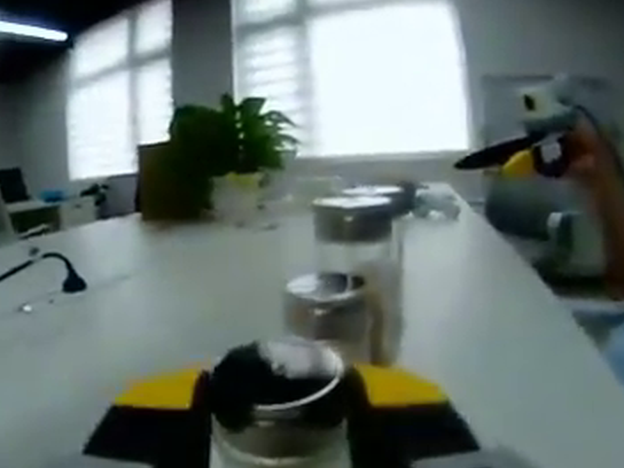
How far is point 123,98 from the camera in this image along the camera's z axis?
3.175 meters

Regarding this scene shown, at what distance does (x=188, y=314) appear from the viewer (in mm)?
375

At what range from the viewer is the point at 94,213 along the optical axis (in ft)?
9.598

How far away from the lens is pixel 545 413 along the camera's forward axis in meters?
0.175

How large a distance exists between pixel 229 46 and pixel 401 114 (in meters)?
1.485

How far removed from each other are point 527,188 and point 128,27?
3.752 metres

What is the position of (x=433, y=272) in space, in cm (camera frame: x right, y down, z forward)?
(16.4, 5.3, 48.1)

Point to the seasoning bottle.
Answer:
(277,444)

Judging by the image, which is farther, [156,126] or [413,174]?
[156,126]

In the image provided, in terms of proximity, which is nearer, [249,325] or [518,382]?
[518,382]

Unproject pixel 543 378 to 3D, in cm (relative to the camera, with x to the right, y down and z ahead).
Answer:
(16.6, 10.4, 21.2)

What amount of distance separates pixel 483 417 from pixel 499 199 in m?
1.784

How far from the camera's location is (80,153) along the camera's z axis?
11.419 feet

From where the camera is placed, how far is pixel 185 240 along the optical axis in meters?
0.797

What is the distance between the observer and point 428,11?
2.182m

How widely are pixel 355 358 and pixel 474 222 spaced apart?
70.9cm

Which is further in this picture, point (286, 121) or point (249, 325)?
point (286, 121)

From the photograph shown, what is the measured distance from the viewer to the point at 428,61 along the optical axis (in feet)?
7.448
